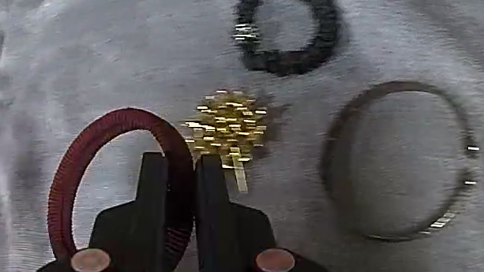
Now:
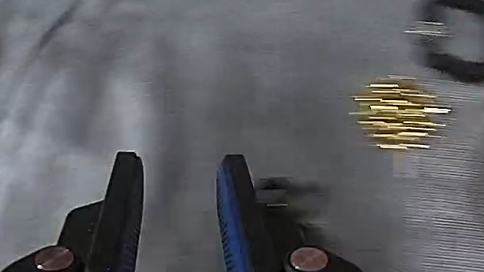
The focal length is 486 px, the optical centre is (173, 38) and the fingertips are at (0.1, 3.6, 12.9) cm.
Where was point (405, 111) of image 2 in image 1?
[235, 124]
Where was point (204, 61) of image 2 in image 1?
[56, 130]
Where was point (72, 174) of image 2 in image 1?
out of view
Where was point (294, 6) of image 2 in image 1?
[124, 50]
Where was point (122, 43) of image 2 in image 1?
out of view
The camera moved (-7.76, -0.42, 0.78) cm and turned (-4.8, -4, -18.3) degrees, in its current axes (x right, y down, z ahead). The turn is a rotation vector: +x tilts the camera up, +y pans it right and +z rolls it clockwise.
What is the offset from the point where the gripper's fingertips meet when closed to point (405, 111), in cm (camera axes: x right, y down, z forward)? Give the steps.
Same point in image 1: (235, 124)
Lens distortion: too large to triangulate
Depth by eye ≈ 20.8 cm
Right of the camera ≈ 10.9 cm
Down from the camera ≈ 3.4 cm
From the fingertips = (right, down, depth) − fingertips = (10.9, 3.4, 20.8) − (0.1, 3.6, 12.9) = (10.8, -0.2, 7.9) cm
Is that point where the fingertips would close? no
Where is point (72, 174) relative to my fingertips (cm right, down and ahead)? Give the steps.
Same point in image 1: out of view, so can't triangulate
Depth by eye ≈ 25.5 cm
Right of the camera ≈ -5.5 cm
Down from the camera ≈ 7.5 cm
From the fingertips = (right, down, depth) − fingertips = (-5.5, 7.5, 25.5) − (0.1, 3.6, 12.9) = (-5.6, 3.9, 12.6) cm
Is that point where the fingertips would close? no
